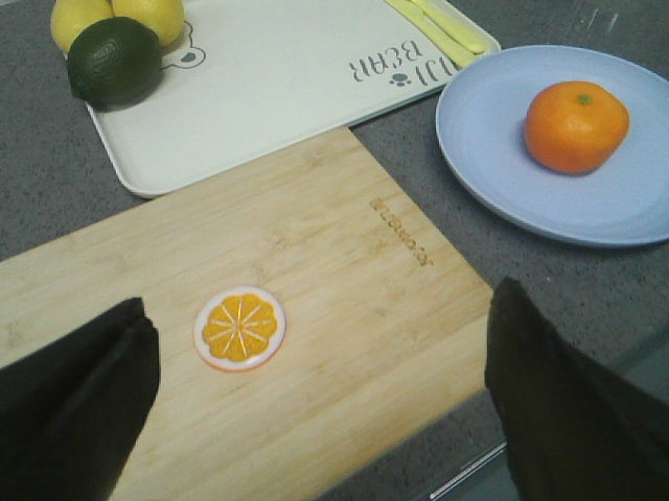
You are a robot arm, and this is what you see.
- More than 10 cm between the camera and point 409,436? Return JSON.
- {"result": true}
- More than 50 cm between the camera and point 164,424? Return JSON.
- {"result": false}
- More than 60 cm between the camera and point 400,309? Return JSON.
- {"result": false}
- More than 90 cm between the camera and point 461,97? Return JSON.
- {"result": false}
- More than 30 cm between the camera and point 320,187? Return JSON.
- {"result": true}
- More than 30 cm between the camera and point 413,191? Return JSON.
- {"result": true}
